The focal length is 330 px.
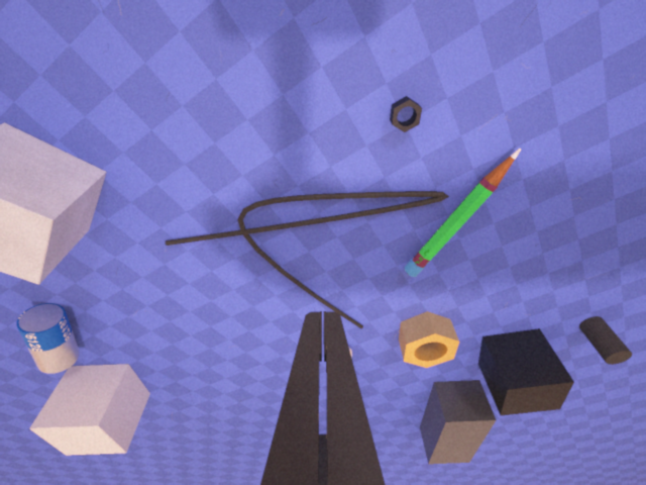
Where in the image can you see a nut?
(409, 122)

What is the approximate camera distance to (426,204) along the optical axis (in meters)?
0.185

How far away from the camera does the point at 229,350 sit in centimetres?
27.4

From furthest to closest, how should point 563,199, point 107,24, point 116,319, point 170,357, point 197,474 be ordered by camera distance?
point 197,474 > point 170,357 > point 116,319 > point 563,199 > point 107,24

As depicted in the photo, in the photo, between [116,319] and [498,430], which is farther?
[498,430]

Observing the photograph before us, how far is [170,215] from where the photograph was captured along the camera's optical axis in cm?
19.0

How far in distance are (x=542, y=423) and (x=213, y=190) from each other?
1.430 feet

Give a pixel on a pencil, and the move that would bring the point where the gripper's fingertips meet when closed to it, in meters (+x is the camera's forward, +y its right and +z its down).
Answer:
(459,216), offset (0.063, 0.077, -0.041)

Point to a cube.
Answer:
(41,203)

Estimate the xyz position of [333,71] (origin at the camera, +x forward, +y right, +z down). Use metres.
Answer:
(0.144, 0.005, -0.075)

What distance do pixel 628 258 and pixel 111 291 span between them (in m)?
0.350

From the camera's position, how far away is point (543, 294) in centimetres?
23.8

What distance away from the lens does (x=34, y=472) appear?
0.439 m

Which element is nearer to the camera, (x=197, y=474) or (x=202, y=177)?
(x=202, y=177)

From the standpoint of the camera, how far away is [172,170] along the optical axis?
172mm

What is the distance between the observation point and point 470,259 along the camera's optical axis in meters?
0.215

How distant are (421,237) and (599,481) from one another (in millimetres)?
605

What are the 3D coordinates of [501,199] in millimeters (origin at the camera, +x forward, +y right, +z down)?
(187, 102, -24)

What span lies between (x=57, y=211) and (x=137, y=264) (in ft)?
0.254

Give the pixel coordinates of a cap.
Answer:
(605, 341)

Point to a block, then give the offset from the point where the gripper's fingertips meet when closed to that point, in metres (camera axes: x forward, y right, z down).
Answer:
(523, 372), offset (0.119, 0.147, 0.068)

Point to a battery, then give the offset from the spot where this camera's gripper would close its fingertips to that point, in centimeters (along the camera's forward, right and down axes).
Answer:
(48,336), offset (10.1, -18.5, 3.7)

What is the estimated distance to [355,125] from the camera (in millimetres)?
160
